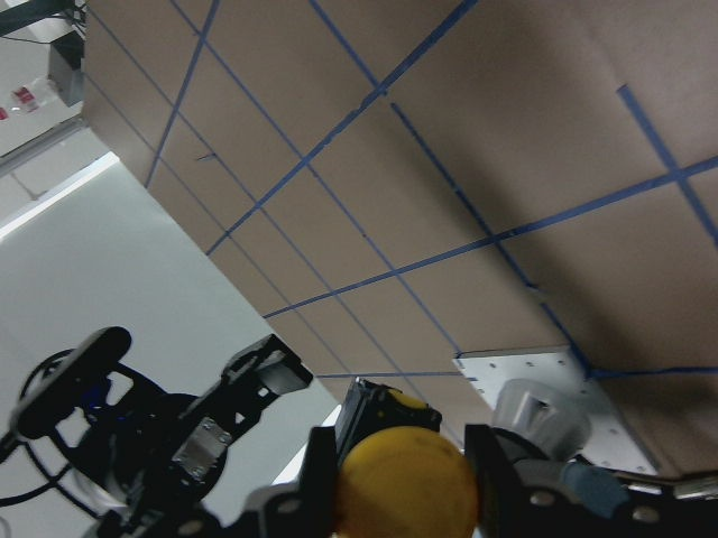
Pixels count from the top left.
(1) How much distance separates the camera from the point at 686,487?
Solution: 28.8 inches
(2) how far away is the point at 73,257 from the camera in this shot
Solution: 94.8 inches
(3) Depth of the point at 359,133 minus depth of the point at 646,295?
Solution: 5.0 inches
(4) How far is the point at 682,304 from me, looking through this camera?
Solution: 21.7 inches
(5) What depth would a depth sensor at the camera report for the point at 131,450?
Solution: 14.2 inches
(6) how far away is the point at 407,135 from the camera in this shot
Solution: 25.3 inches
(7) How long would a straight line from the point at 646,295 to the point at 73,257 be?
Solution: 97.0 inches
